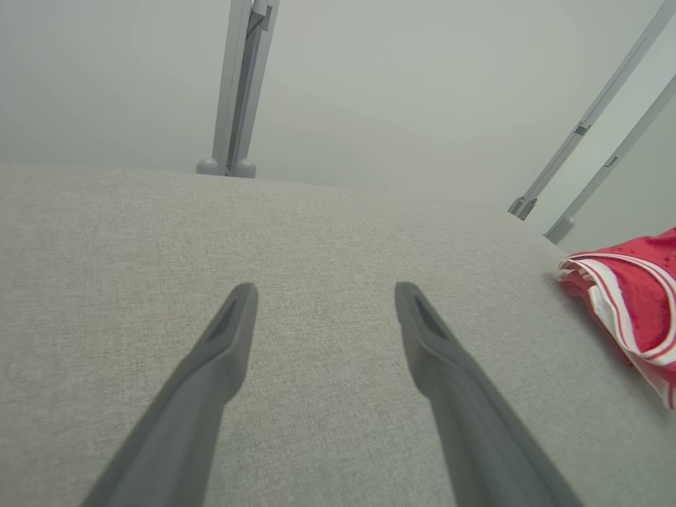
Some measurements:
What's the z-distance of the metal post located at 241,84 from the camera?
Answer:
0.568 m
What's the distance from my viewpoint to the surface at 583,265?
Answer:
0.371 m
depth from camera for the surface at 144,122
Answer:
0.529 m
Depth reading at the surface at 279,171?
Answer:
0.717 m
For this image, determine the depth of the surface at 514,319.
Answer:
0.320 m
